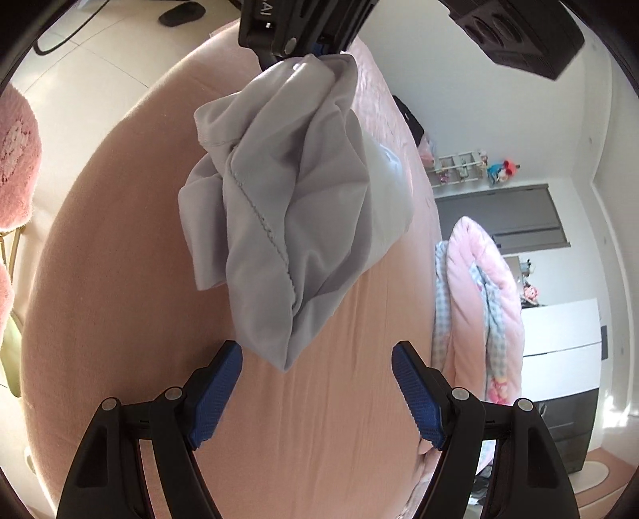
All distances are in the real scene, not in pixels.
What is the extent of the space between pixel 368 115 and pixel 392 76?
1659 mm

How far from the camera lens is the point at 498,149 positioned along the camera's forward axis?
6.278 ft

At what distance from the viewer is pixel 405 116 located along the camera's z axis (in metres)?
1.666

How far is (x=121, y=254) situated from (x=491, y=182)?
11.105 feet

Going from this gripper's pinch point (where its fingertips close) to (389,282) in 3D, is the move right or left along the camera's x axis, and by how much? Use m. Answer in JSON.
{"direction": "right", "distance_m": 0.130}

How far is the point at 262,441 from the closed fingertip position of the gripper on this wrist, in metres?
0.113

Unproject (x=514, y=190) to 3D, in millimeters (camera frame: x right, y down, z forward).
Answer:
(2509, -1101, 2251)

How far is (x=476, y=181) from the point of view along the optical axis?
96.06 inches

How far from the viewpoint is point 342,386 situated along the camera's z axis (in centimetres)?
27.3

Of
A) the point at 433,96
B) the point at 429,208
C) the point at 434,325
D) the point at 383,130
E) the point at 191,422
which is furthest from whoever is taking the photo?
the point at 433,96

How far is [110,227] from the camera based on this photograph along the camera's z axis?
0.091 m

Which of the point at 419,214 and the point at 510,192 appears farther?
the point at 510,192

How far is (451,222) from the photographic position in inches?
101.04

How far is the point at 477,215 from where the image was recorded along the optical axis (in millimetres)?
2453

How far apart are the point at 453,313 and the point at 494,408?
0.804 m

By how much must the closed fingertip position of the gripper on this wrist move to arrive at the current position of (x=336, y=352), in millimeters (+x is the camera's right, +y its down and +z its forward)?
(18, 51, 140)

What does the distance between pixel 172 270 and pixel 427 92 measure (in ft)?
7.750

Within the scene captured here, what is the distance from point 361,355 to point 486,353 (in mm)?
648

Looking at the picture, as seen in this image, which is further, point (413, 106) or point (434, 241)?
point (413, 106)

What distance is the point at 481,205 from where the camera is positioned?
8.057 ft

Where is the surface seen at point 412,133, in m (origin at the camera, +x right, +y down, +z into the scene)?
(0.834, -1.282, 1.803)

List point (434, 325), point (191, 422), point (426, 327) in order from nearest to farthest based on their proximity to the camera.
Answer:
point (191, 422) < point (426, 327) < point (434, 325)

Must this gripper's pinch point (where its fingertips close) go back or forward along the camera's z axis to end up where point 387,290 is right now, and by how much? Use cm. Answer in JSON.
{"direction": "forward", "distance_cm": 30.3}

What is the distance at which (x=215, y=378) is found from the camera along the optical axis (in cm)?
8.6

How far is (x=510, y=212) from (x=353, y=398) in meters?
3.124

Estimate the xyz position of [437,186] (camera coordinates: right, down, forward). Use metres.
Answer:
(1.428, -1.080, 2.556)
